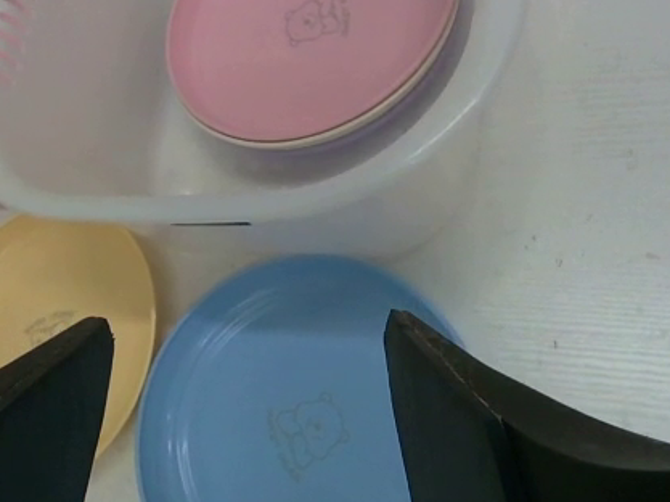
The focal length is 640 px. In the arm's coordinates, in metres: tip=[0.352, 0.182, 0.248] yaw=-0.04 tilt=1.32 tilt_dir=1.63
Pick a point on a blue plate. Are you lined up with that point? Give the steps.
Blue plate: pixel (272, 478)
Where the gripper would land if it went straight down: (422, 439)
Gap right in the picture ≈ -0.085 m
Gap up in the picture ≈ -0.016 m
Picture right, in the arm's axes = (cos(yaw), sin(yaw)) = (cos(-0.04), sin(-0.04)) = (0.999, -0.040)
Picture up, in the arm's axes = (-sin(yaw), cos(yaw)) = (0.040, 0.999)
Move = gap right × picture right + gap up × picture up = -0.085 × (0.999, -0.040) + (-0.016) × (0.040, 0.999) = (-0.086, -0.013) m
Goal = tip + move = (0.352, 0.182) + (-0.086, -0.013) = (0.266, 0.169) m
Distance to move = √((-0.086)² + (-0.013)²) = 0.087 m
Lined up (within 0.02 m)? 0.087 ≥ 0.02, so no
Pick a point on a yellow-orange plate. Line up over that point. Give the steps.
Yellow-orange plate: pixel (36, 277)
Where the gripper would land if it went straight down: (422, 439)
Gap right in the picture ≈ -0.268 m
Gap up in the picture ≈ 0.130 m
Picture right, in the arm's axes = (cos(yaw), sin(yaw)) = (cos(-0.04), sin(-0.04)) = (0.999, -0.040)
Picture up, in the arm's axes = (-sin(yaw), cos(yaw)) = (0.040, 0.999)
Move = gap right × picture right + gap up × picture up = -0.268 × (0.999, -0.040) + 0.130 × (0.040, 0.999) = (-0.263, 0.141) m
Goal = tip + move = (0.352, 0.182) + (-0.263, 0.141) = (0.089, 0.323) m
Distance to move = √((-0.263)² + 0.141²) = 0.298 m
Lined up before the move (within 0.02 m)? 0.298 ≥ 0.02, so no
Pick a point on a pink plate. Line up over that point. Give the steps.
Pink plate: pixel (315, 7)
Where the gripper would land if it went straight down: (422, 439)
Gap right in the picture ≈ -0.033 m
Gap up in the picture ≈ 0.279 m
Picture right, in the arm's axes = (cos(yaw), sin(yaw)) = (cos(-0.04), sin(-0.04)) = (0.999, -0.040)
Picture up, in the arm's axes = (-sin(yaw), cos(yaw)) = (0.040, 0.999)
Move = gap right × picture right + gap up × picture up = -0.033 × (0.999, -0.040) + 0.279 × (0.040, 0.999) = (-0.022, 0.280) m
Goal = tip + move = (0.352, 0.182) + (-0.022, 0.280) = (0.330, 0.462) m
Distance to move = √((-0.022)² + 0.280²) = 0.281 m
Lined up before the move (within 0.02 m)? 0.281 ≥ 0.02, so no
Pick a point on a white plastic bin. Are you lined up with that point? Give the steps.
White plastic bin: pixel (76, 127)
Where the gripper would land if it went straight down: (422, 439)
Gap right in the picture ≈ -0.183 m
Gap up in the picture ≈ 0.193 m
Picture right, in the arm's axes = (cos(yaw), sin(yaw)) = (cos(-0.04), sin(-0.04)) = (0.999, -0.040)
Picture up, in the arm's axes = (-sin(yaw), cos(yaw)) = (0.040, 0.999)
Move = gap right × picture right + gap up × picture up = -0.183 × (0.999, -0.040) + 0.193 × (0.040, 0.999) = (-0.175, 0.200) m
Goal = tip + move = (0.352, 0.182) + (-0.175, 0.200) = (0.177, 0.382) m
Distance to move = √((-0.175)² + 0.200²) = 0.266 m
Lined up (within 0.02 m)? 0.266 ≥ 0.02, so no
